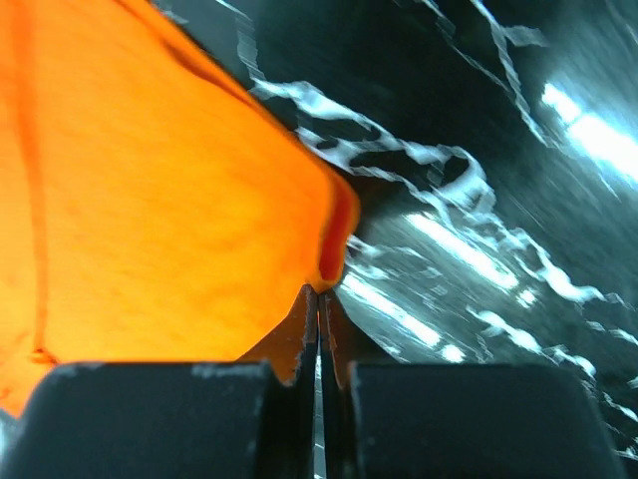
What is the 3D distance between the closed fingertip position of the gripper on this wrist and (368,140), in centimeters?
6.3

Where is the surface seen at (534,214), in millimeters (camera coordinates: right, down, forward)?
(79, -11, 144)

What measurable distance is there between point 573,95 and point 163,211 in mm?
194

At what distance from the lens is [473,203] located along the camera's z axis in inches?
5.92

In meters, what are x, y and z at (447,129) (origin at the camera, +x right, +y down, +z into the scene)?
(0.045, -0.041, 0.140)

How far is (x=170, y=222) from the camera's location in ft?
0.72

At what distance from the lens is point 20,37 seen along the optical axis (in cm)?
18.8

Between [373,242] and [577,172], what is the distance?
0.08 meters

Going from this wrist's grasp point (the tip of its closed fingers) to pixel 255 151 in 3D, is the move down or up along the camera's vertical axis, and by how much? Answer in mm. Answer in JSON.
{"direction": "up", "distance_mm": 61}

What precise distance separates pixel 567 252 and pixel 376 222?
75mm

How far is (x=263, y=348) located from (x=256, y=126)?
0.363 feet

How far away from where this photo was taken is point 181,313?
0.860 feet

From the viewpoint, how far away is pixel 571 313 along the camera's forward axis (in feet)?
0.52

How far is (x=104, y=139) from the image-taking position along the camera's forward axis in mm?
206

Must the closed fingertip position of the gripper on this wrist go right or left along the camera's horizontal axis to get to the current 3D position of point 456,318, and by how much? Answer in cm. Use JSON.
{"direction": "right", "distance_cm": 6.4}

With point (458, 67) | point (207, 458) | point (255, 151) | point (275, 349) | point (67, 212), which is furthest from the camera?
point (67, 212)

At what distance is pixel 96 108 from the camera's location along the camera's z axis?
197 millimetres

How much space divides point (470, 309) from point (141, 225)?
18.7cm

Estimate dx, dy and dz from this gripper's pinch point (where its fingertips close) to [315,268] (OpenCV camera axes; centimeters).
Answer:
(-0.2, -0.7, 4.5)

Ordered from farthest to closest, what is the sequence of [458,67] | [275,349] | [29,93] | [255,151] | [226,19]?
[29,93] → [255,151] → [226,19] → [458,67] → [275,349]

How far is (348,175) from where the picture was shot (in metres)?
0.16

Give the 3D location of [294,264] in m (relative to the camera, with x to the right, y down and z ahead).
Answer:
(-0.014, 0.011, 0.199)

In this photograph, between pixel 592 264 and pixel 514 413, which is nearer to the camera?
pixel 514 413

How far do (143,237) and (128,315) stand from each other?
89 mm

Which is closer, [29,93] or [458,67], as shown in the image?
[458,67]

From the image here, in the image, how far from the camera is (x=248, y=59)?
0.505 ft

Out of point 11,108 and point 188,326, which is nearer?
point 11,108
